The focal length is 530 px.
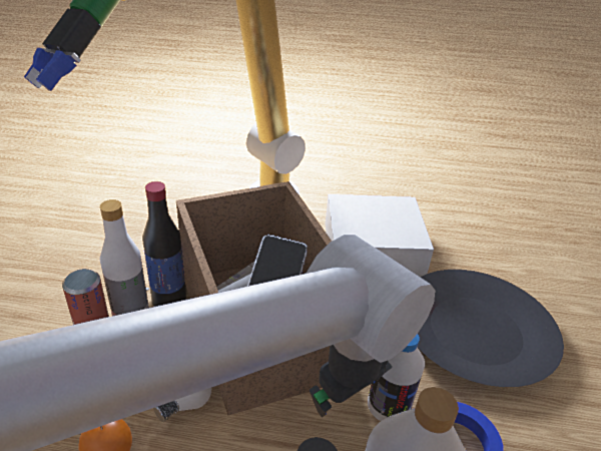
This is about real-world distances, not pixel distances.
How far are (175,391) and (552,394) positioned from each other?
2.196 ft

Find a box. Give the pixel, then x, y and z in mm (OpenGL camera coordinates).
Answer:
(383, 227), at (153, -3, -988)

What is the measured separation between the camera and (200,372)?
338 mm

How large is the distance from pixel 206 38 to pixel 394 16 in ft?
2.98

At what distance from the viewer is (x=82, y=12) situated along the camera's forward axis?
0.69m

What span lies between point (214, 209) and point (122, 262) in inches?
7.33

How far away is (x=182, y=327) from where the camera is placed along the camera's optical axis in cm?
33.6

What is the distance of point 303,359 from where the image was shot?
0.72 metres

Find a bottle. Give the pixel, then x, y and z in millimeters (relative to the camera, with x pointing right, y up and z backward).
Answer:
[162, 250], at (-214, -38, -804)

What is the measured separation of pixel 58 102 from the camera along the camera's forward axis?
4.969 ft

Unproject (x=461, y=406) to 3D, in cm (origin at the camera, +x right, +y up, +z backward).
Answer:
(22.3, -25.2, -74.4)

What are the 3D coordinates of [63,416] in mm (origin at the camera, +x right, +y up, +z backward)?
(-129, -104, -279)

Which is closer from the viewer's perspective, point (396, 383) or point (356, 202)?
point (396, 383)

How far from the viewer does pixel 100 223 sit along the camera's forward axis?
106.3cm

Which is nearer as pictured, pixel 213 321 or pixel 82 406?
pixel 82 406

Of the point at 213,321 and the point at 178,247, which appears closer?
the point at 213,321

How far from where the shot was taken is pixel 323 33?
217.4 centimetres

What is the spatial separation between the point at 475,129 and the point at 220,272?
3.009 feet

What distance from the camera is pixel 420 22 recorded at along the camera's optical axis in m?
2.37

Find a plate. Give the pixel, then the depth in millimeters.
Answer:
(489,330), 891 millimeters
